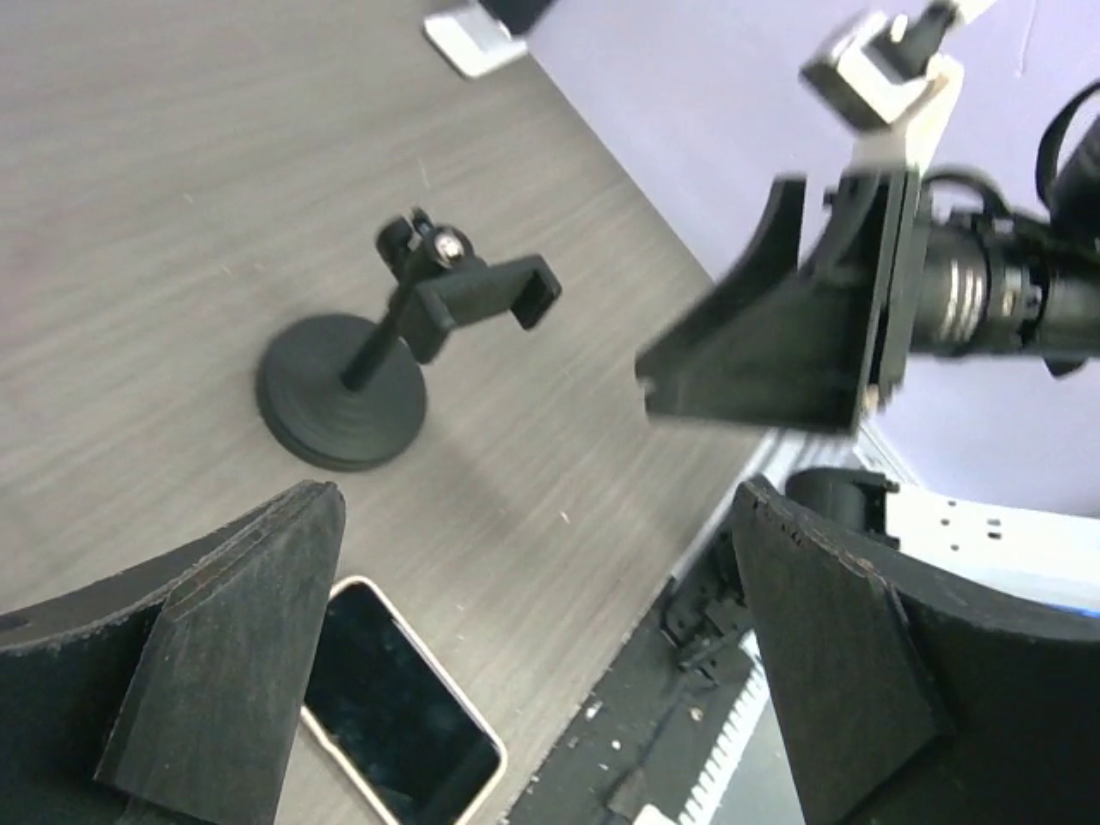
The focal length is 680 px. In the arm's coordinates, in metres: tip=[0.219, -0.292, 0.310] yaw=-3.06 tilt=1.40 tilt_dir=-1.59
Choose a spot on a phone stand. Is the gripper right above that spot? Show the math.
Phone stand: at (341, 394)
Spot straight below the gripper: (275, 669)
Error right in the picture ≈ 0.007 m
Error up in the picture ≈ 0.164 m
Picture right, in the arm's axes = (cos(yaw), sin(yaw)) = (cos(-3.06), sin(-3.06)) = (-0.997, -0.082)
Picture up, in the arm's axes = (-sin(yaw), cos(yaw)) = (0.082, -0.997)
Move = error right × picture right + error up × picture up = 0.007 × (-0.997, -0.082) + 0.164 × (0.082, -0.997) = (0.006, -0.164) m
Target = tip + move = (0.219, -0.292) + (0.006, -0.164) = (0.225, -0.456) m
Distance to move = √(0.006² + (-0.164)²) = 0.164 m
Lined up (within 0.02 m)? 0.164 ≥ 0.02, so no
